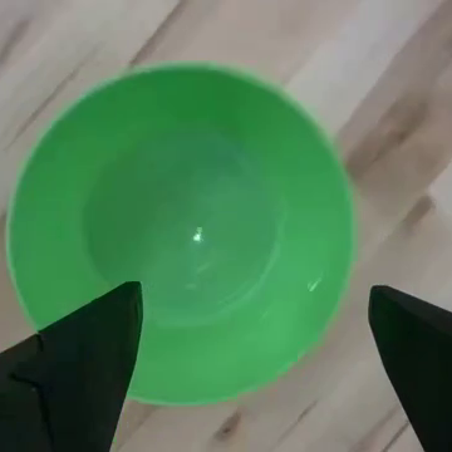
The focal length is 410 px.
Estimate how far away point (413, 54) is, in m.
0.191
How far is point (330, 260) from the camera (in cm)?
15.7
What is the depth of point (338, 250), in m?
0.153
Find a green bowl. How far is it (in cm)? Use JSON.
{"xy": [182, 196], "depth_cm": 18.0}
